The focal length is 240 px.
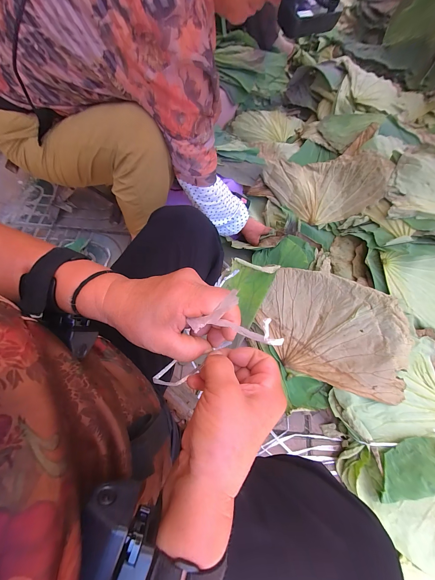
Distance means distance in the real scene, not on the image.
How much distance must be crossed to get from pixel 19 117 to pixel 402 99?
5.358 ft

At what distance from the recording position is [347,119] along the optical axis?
3.141 ft

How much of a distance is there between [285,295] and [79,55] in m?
0.676

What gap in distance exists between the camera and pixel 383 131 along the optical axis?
83.4 centimetres

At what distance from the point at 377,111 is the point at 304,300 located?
2.913ft

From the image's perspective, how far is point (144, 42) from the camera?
0.366m

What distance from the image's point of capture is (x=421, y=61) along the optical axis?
1213 mm

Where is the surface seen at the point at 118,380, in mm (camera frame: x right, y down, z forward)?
(-116, 106, 276)

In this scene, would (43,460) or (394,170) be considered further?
(394,170)

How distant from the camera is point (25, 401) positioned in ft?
0.422

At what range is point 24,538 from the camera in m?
0.099

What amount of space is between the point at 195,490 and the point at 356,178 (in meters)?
0.944

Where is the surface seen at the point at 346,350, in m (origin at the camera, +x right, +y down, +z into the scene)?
(0.345, 0.163, 0.631)

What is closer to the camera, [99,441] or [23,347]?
[23,347]

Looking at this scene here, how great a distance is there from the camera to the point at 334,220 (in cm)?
79.7

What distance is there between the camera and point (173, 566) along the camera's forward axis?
0.138 m

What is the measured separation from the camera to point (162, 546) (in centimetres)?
14.6

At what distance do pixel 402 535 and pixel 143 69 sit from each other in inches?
40.86

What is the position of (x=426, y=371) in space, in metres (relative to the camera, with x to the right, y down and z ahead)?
(0.558, 0.217, 0.629)

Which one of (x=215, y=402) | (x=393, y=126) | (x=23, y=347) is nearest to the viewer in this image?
(x=23, y=347)

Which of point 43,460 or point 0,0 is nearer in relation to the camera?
point 43,460

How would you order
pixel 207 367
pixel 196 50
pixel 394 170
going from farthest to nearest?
pixel 394 170 → pixel 196 50 → pixel 207 367

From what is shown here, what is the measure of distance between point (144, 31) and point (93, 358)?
0.472 meters
